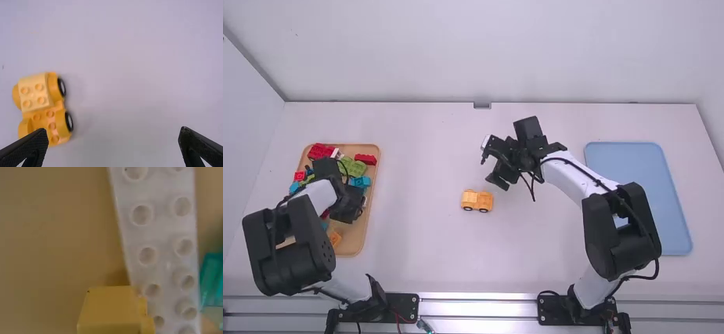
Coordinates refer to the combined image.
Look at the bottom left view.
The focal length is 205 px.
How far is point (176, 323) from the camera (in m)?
0.101
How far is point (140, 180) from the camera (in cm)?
7.8
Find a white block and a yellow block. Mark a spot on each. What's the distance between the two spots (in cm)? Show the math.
White block: at (155, 225), depth ≈ 8.5 cm
Yellow block: at (108, 328), depth ≈ 6.3 cm
Difference across the image ≈ 4.2 cm
Depth difference = 8.5 − 6.3 = 2.2 cm
Straight-line distance = √(difference across the image² + depth difference²) = √(4.2² + 2.2²) = 4.7 cm
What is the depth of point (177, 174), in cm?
8.0
